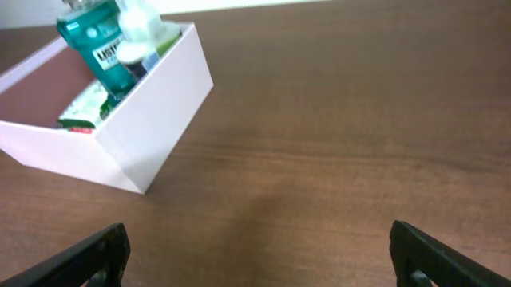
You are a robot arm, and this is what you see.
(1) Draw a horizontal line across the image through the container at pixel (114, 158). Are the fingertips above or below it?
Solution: Below
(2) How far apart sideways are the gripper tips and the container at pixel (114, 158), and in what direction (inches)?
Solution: Left: 4.8 inches
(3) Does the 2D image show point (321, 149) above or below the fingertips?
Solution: Above
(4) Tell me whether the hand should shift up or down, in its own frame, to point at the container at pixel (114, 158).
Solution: Down
